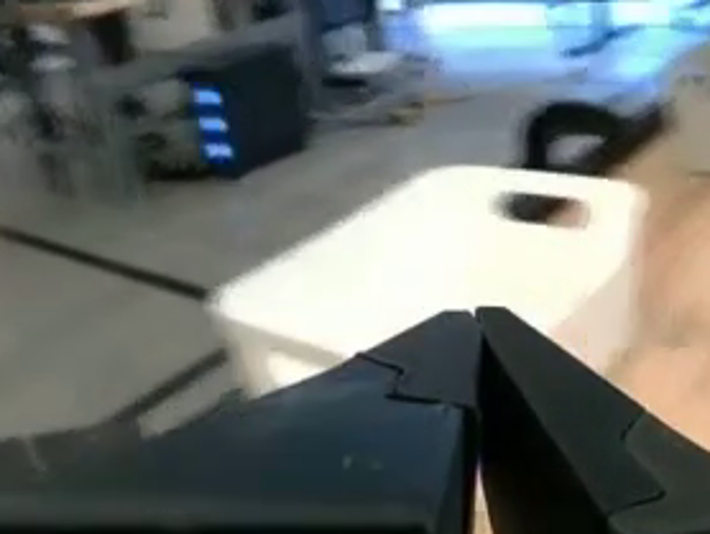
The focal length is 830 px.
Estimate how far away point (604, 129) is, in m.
0.717
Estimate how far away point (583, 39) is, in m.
4.524
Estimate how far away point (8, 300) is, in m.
2.851
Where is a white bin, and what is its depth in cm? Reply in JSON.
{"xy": [430, 254], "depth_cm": 50.7}
